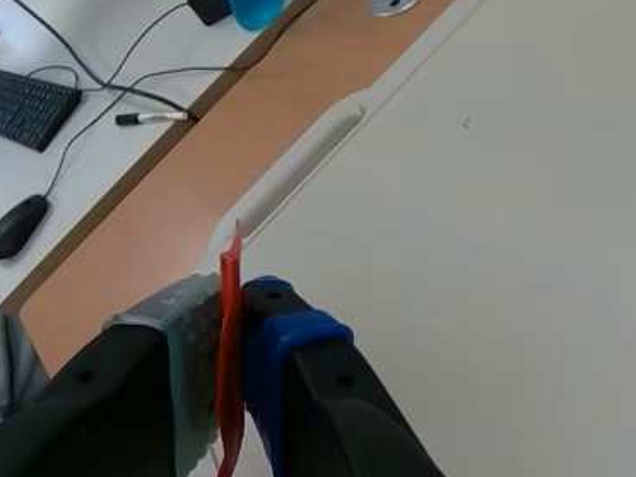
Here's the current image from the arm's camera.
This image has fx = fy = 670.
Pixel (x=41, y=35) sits 125.6 cm from the camera.
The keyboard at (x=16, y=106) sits 111.2 cm from the camera.
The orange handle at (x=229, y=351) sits 11.8 cm from the camera.
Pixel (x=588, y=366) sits 24.6 cm from the camera.
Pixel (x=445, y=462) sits 25.1 cm from the camera.
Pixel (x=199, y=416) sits 11.4 cm from the camera.
